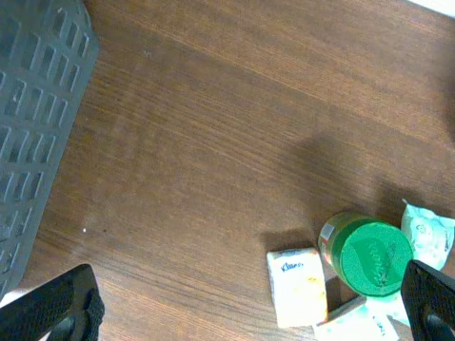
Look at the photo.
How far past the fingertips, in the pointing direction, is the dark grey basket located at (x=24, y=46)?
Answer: 0.168 m
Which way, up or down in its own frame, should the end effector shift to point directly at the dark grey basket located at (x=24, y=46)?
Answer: up
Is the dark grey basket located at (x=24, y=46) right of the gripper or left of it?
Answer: left
